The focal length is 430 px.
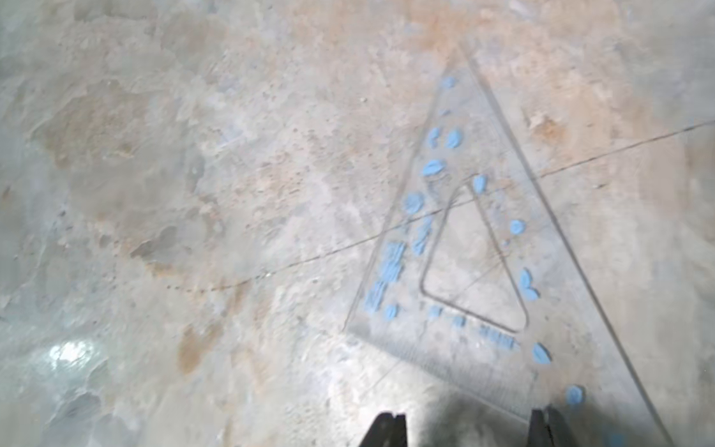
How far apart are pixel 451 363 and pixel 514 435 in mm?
21

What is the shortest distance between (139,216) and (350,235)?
0.086 metres

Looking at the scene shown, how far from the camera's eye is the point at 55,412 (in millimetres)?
169

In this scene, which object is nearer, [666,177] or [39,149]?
[666,177]

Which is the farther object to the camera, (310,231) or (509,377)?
(310,231)

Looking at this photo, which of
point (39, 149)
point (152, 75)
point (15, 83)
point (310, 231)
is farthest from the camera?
point (15, 83)

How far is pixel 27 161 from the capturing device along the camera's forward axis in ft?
0.706

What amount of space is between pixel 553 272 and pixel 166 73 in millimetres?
165

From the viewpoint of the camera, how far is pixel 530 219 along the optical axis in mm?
104

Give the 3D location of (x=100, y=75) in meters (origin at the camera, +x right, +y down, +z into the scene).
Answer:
(-0.105, -0.060, 0.209)

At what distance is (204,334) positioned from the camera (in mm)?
147

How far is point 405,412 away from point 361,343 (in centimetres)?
2.0

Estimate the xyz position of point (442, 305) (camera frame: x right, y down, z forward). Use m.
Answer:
(0.023, 0.020, 0.111)

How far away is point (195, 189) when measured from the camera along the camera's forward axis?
16.5 cm

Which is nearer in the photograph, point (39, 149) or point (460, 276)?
point (460, 276)

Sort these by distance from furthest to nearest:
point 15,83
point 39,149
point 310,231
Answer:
1. point 15,83
2. point 39,149
3. point 310,231

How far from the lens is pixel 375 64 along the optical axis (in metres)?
0.138

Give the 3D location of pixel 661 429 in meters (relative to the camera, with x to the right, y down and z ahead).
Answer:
(0.065, 0.042, 0.083)

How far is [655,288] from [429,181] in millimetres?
63

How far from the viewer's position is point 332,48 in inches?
5.85

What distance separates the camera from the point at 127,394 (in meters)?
0.157

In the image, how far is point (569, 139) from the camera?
0.339 feet

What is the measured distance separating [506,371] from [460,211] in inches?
1.55
